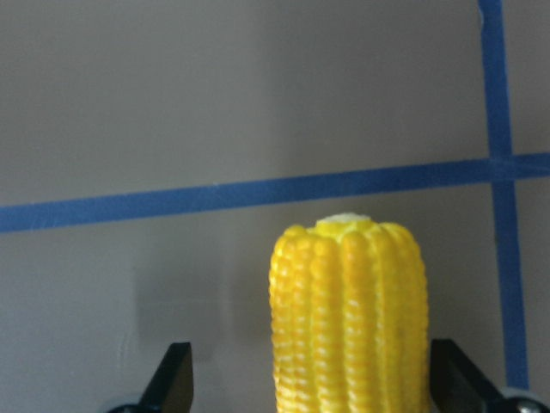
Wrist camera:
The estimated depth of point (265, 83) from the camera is 16.1cm.
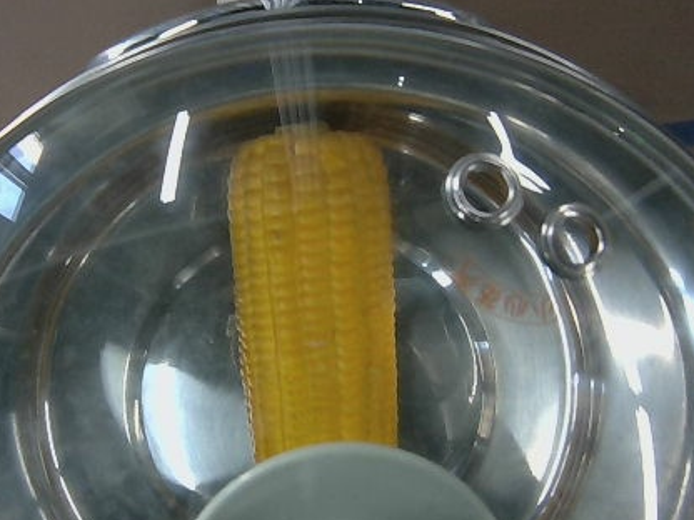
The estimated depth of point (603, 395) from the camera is 26.8cm.
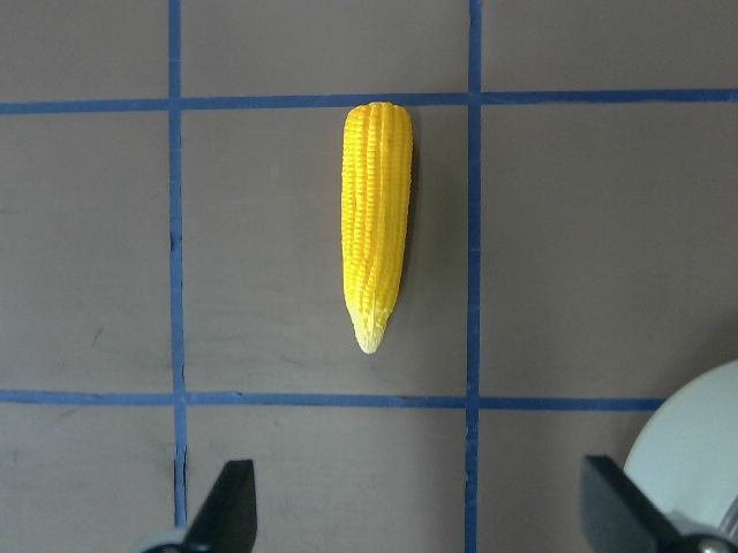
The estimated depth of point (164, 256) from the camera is 43.7cm.
